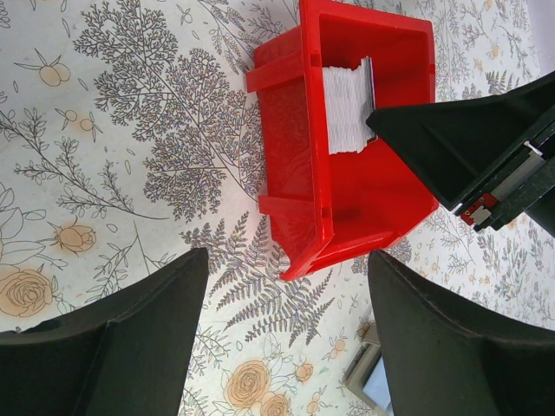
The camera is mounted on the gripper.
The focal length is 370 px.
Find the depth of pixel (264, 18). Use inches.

11.0 in.

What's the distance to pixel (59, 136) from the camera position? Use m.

0.216 m.

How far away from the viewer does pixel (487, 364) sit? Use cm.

6.0 cm.

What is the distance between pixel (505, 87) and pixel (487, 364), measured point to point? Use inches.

20.8 in.

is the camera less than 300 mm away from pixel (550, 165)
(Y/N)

Y.

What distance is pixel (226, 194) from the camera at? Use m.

0.274 m.

